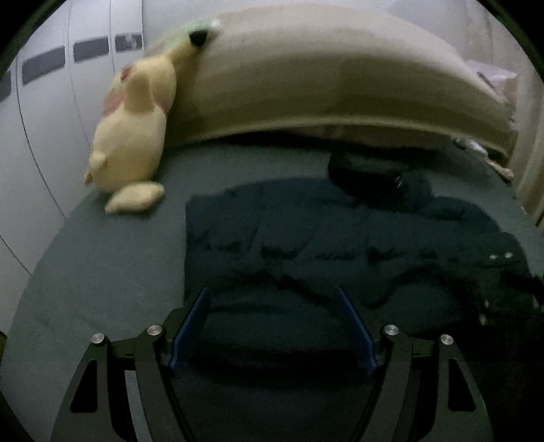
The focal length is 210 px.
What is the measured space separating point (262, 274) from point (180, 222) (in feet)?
0.542

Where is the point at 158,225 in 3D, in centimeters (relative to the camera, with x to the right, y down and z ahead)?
(-15.7, -1.2, 26.0)

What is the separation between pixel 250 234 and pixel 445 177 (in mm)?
510

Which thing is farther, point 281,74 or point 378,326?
point 281,74

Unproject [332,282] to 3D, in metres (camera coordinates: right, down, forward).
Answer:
(0.045, 0.035, 0.145)

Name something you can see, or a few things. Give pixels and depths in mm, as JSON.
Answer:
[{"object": "grey-green bedsheet", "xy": [102, 258], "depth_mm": 218}, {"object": "beige headboard", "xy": [323, 78], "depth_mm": 335}]

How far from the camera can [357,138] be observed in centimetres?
44.7

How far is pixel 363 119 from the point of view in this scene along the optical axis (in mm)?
380

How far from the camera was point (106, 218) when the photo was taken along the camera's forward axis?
28.1cm

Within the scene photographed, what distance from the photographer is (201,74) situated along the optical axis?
0.360m

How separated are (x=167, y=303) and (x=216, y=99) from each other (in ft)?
1.426

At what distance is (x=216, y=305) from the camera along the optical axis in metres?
0.139

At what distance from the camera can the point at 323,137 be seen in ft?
1.512

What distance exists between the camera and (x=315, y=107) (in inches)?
15.12

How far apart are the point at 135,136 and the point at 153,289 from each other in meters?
0.257

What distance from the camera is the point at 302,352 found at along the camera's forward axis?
110 mm

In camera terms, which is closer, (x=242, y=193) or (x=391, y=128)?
(x=242, y=193)
